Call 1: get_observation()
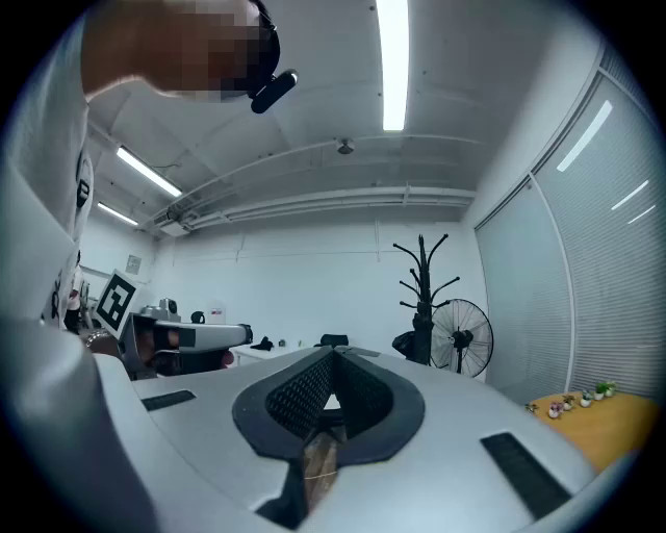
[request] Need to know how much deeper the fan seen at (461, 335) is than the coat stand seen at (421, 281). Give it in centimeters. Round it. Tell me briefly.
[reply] Approximately 41 centimeters.
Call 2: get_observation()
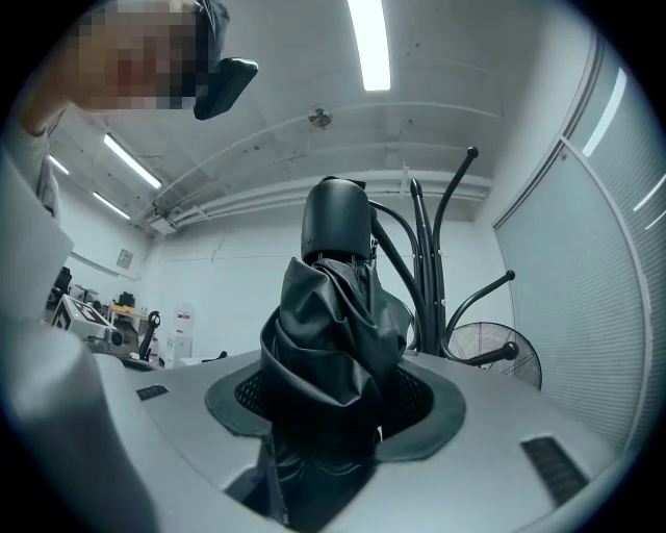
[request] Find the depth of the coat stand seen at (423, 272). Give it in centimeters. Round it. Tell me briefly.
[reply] Around 26 centimeters.
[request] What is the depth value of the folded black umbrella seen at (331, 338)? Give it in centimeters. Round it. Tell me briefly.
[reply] Roughly 7 centimeters.
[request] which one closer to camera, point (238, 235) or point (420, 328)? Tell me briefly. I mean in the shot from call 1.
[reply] Point (420, 328).
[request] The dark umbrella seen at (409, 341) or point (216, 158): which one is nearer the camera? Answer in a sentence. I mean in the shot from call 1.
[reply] It looks like the dark umbrella seen at (409, 341) is nearer.
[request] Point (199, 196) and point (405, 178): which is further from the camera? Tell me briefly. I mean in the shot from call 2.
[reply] point (199, 196)
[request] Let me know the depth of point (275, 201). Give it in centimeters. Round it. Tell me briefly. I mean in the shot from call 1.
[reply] 205 centimeters from the camera.
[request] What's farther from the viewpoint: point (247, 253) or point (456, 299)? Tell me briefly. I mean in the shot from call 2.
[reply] Point (247, 253), by depth.
